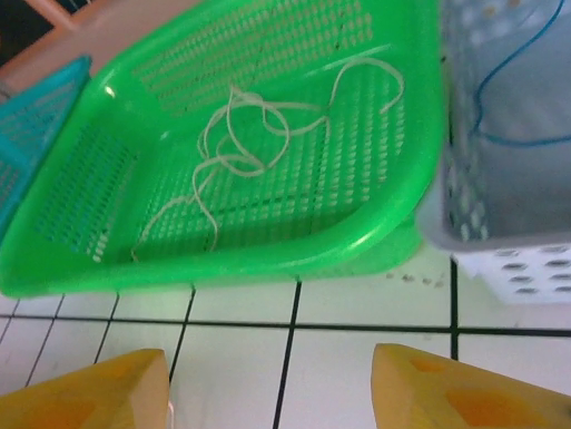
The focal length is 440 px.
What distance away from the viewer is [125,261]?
0.416 meters

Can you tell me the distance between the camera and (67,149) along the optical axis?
422 mm

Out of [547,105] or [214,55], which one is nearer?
[547,105]

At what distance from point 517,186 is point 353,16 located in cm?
19.0

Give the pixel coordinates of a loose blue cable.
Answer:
(504, 64)

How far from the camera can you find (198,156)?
0.434 metres

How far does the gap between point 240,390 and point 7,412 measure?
0.236 metres

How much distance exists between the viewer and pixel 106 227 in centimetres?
43.2

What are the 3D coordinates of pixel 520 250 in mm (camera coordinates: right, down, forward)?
(80, 12, 155)

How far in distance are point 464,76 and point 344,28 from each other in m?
0.126

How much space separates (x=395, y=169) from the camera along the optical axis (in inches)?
7.14

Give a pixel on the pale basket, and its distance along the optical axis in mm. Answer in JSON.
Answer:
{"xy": [525, 270], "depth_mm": 179}

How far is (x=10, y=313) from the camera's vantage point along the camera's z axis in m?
0.508

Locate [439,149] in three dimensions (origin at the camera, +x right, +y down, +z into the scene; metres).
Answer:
(0.061, -0.026, 0.179)

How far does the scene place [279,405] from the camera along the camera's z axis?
0.867ft

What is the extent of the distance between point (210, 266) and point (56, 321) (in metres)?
0.320

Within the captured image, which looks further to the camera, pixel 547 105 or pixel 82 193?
pixel 82 193

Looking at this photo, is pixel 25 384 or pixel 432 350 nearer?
pixel 432 350

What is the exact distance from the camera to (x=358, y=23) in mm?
352

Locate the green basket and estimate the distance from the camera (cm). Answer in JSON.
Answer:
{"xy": [347, 232], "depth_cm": 17.8}
